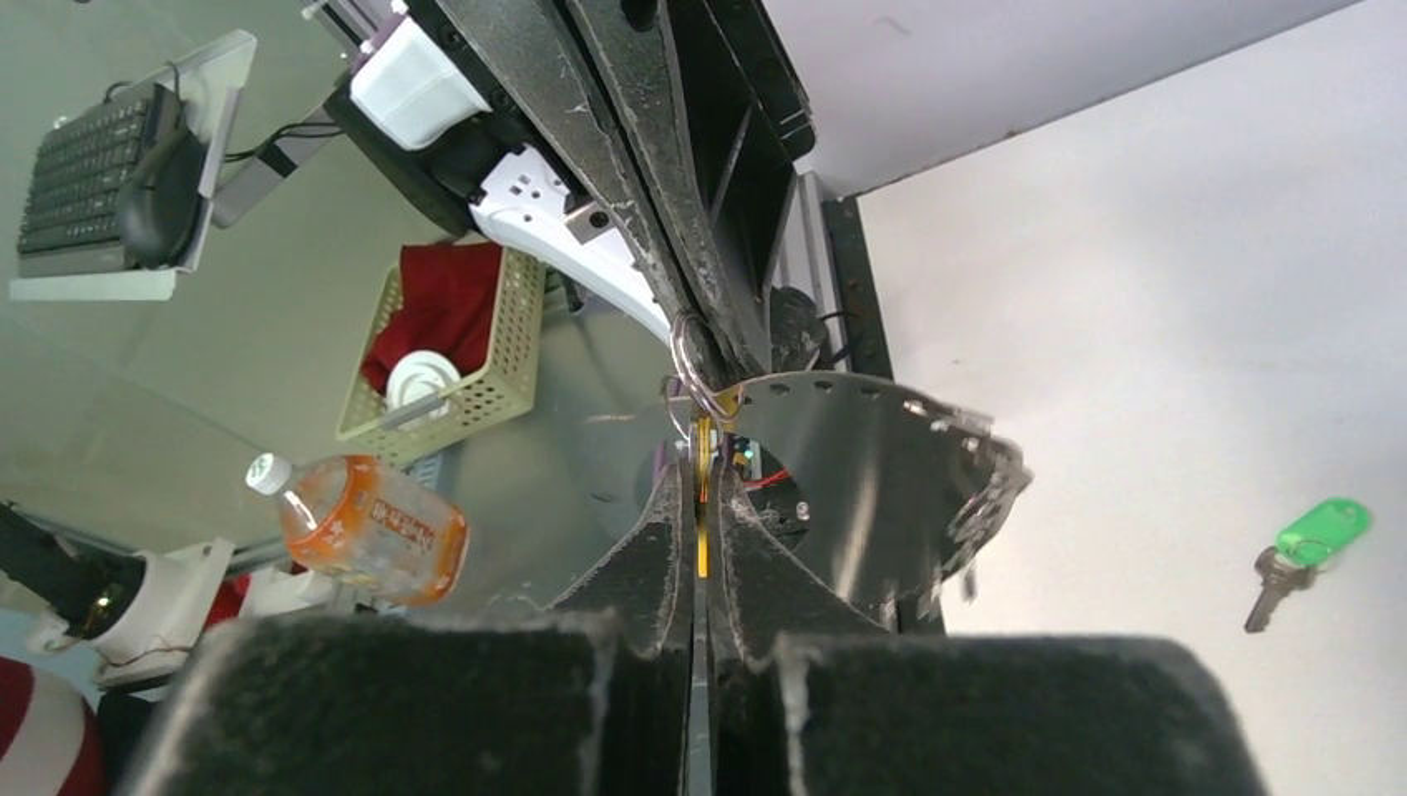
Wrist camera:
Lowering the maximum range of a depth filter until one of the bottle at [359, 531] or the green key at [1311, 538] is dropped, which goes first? the bottle
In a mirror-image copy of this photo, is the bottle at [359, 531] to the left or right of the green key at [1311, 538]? right
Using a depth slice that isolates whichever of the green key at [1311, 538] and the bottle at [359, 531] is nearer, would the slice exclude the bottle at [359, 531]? yes
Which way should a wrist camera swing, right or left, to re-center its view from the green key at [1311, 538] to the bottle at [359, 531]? left
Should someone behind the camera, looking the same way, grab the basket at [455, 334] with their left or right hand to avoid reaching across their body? left
